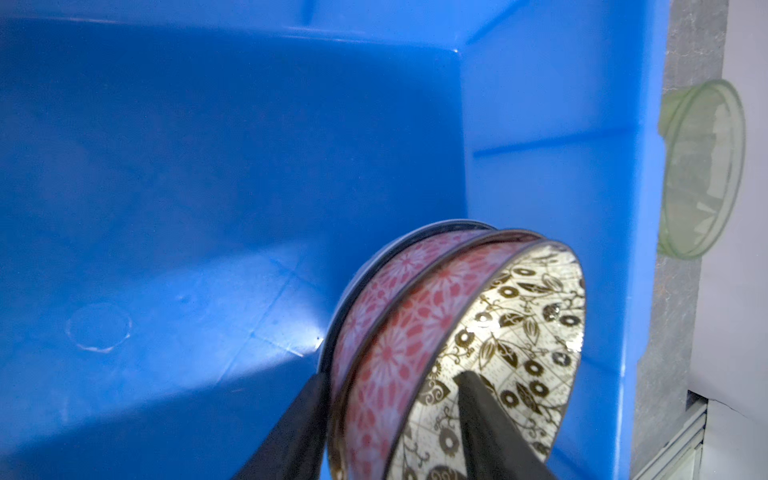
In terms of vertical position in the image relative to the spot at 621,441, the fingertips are further up.
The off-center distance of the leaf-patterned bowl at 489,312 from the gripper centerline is 2.1 in right.
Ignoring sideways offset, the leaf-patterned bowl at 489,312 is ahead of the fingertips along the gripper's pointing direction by 1.9 in.
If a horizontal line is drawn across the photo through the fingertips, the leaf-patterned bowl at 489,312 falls above it.
